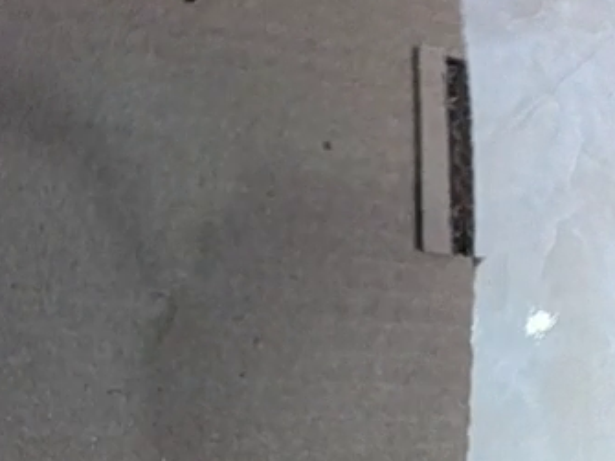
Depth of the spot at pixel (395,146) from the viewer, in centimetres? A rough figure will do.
About 8 centimetres

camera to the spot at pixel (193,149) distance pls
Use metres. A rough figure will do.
About 0.07 metres

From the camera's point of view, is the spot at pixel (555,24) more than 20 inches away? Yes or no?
No

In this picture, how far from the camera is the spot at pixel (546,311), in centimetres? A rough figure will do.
About 16 centimetres

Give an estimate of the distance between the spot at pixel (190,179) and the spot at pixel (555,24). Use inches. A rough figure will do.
About 6 inches

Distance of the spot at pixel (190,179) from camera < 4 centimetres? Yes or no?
No

